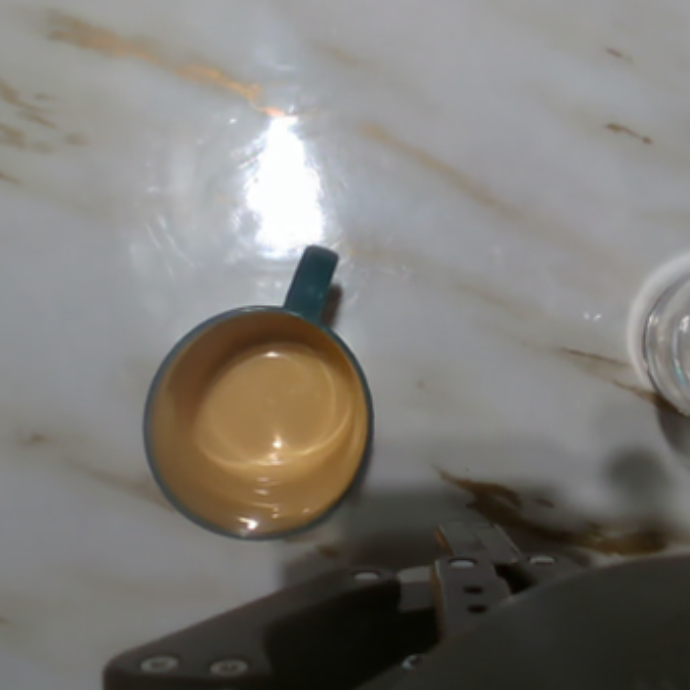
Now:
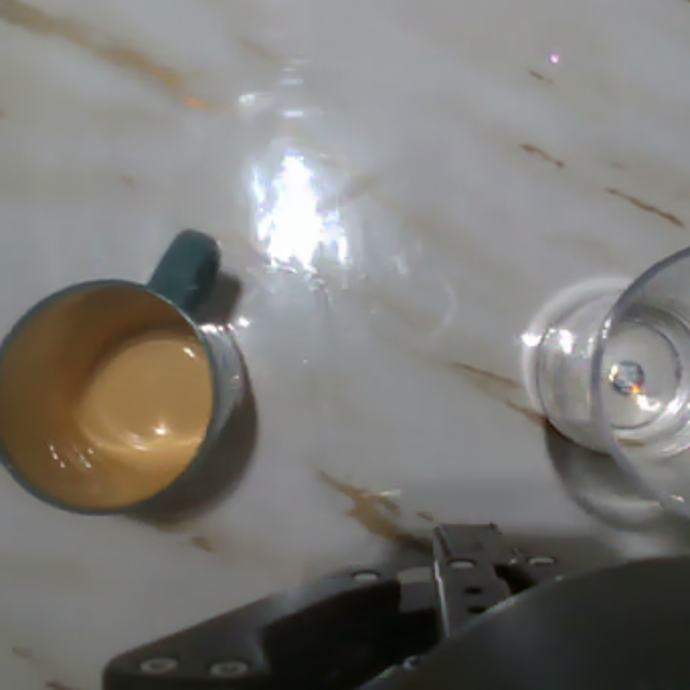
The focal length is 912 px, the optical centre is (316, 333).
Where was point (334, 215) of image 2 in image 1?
[425, 211]
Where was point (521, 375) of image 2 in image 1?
[627, 354]
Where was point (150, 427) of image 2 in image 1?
[269, 442]
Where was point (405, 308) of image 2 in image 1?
[506, 298]
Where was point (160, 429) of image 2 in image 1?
[277, 442]
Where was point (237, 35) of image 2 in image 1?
[313, 39]
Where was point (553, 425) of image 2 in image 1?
[667, 401]
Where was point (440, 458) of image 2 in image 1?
[553, 443]
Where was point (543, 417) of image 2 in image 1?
[654, 394]
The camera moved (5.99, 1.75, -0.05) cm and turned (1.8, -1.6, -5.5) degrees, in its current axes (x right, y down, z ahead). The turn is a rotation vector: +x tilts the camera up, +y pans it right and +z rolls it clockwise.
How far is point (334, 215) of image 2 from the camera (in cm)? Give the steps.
Match in image 1: (425, 211)
Lens distortion: small
Corrected for the turn = (425, 211) rotated by (-1.8, 1.6, 5.5) degrees = (460, 252)
Disparity in x = 460 - 334 = 126 px
Pixels from centre = 460 - 316 = 144 px
Depth = (focal length * move right - pixels from centre * move ahead) / disparity = (912 * 5.99 - 144 * (-0.05)) / 126 = (5462.88 - (-7.2)) / 126 = 5470.08 / 126 = 43.4 cm
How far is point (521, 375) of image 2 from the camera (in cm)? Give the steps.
Match in image 1: (627, 354)
Lens distortion: small
Corrected for the turn = (627, 354) rotated by (-1.8, 1.6, 5.5) degrees = (651, 414)
Disparity in x = 651 - 521 = 130 px
Pixels from centre = 651 - 316 = 335 px
Depth = (focal length * move right - pixels from centre * move ahead) / disparity = (912 * 5.99 - 335 * (-0.05)) / 130 = (5462.88 - (-16.75)) / 130 = 5479.63 / 130 = 42.2 cm
